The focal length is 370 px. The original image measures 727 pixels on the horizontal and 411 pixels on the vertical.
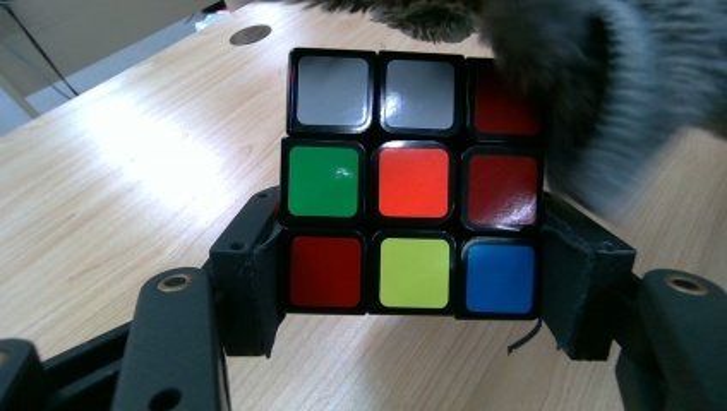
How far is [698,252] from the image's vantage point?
0.557ft

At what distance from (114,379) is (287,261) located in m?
0.04

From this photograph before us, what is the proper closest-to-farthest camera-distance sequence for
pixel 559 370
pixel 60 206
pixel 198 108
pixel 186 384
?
pixel 186 384
pixel 559 370
pixel 60 206
pixel 198 108

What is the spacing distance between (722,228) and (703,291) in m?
0.16

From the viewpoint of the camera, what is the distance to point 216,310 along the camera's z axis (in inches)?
2.74

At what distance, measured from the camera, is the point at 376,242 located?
0.08 m

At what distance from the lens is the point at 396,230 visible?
8.3cm

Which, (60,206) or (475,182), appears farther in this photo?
(60,206)

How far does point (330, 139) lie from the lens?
0.08 m

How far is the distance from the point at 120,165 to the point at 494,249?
0.31 meters

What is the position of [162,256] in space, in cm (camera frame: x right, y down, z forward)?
(-12.0, 3.0, 22.1)

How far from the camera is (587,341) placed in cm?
7.2

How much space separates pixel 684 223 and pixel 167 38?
219.1 cm

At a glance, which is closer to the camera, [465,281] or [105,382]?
[105,382]

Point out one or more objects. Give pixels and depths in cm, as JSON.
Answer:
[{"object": "puzzle cube", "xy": [414, 182], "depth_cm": 8.3}]

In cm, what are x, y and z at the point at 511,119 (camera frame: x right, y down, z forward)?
(3.3, -1.9, 8.3)

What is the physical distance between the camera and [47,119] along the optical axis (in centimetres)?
36.4

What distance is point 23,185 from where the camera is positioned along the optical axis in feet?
0.96
